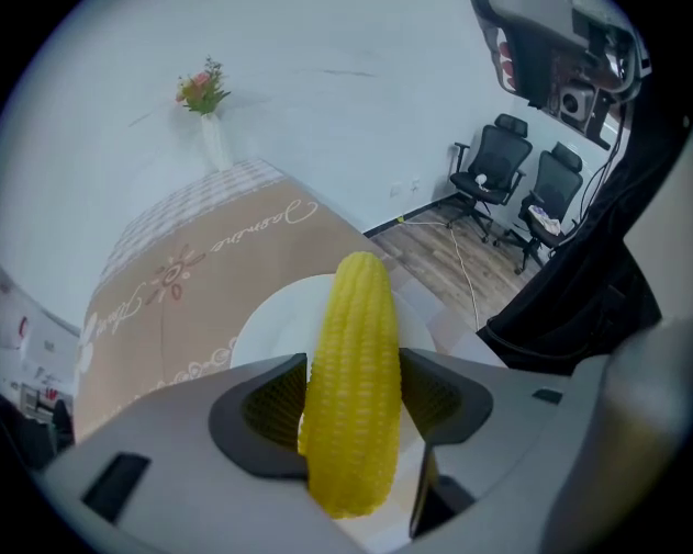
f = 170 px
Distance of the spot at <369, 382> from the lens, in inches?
Looks like 3 inches.
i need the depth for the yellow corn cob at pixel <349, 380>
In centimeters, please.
8 centimeters.
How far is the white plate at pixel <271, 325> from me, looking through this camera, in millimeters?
134 millimeters from the camera.
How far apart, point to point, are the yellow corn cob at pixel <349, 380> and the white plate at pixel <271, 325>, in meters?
My estimate is 0.08 meters.
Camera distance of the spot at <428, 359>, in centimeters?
Roughly 9 centimeters from the viewpoint.
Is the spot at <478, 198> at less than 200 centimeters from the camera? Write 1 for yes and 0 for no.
1
